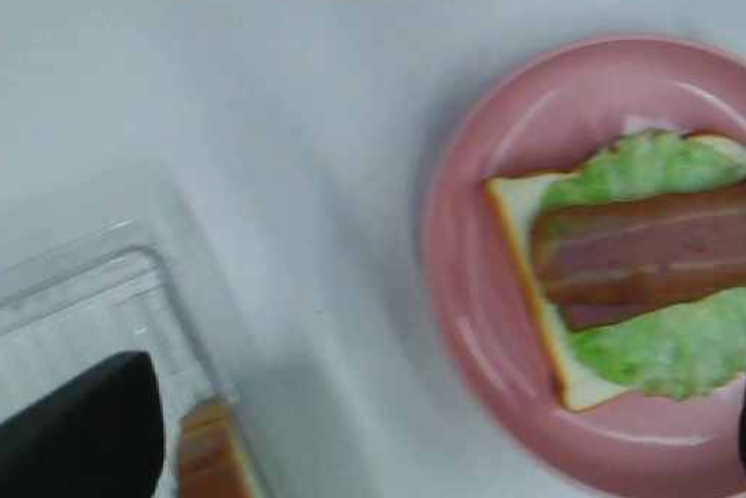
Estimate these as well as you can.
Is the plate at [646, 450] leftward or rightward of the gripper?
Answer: right
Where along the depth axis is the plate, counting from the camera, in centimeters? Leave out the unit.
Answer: 33.2
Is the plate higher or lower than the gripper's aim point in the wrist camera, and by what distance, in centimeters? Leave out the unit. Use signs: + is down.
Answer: 14.8
